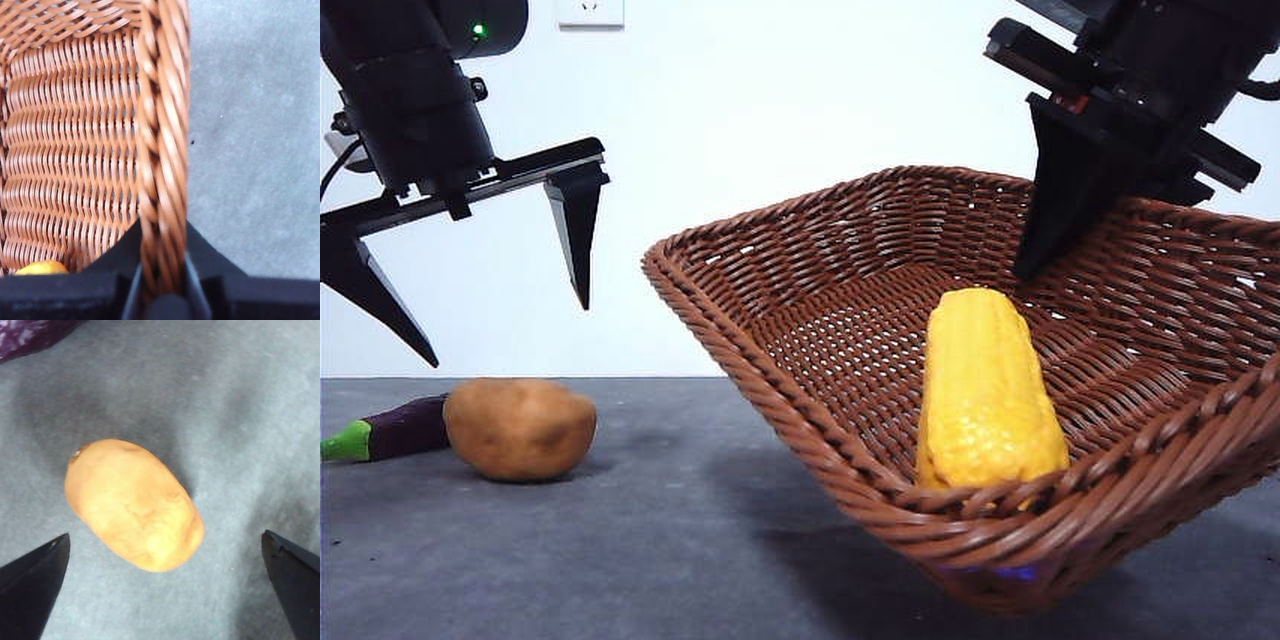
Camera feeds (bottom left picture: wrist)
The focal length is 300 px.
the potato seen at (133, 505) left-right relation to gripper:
left
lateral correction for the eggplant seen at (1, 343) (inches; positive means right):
-3.3
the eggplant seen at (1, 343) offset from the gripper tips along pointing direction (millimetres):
51
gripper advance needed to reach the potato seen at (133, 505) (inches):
1.1
